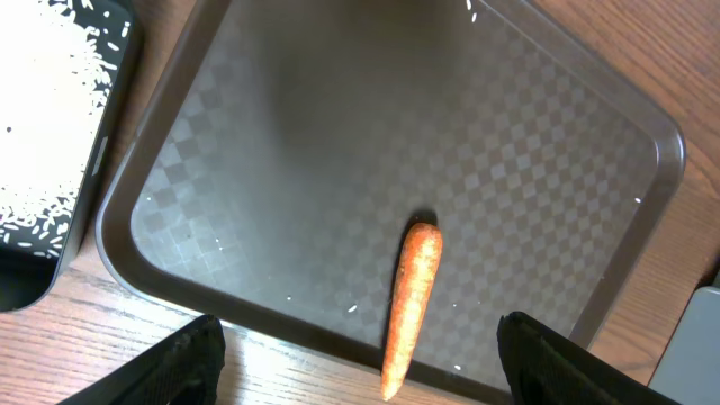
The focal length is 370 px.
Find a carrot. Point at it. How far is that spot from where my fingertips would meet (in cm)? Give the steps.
Where the fingertips would meet: at (359, 332), depth ~ 9.5 cm
Carrot: at (413, 279), depth ~ 26.8 cm
Forward = object depth - fingertip depth = 26.8 - 9.5 = 17.3 cm
Right of the fingertips ~ 3.8 cm
Down from the fingertips ~ 2.2 cm
Distance = sqrt(forward**2 + right**2 + down**2) = sqrt(17.3**2 + 3.8**2 + 2.2**2) = 17.8 cm
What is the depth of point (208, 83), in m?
0.231
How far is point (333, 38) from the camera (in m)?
0.245
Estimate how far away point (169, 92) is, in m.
0.225
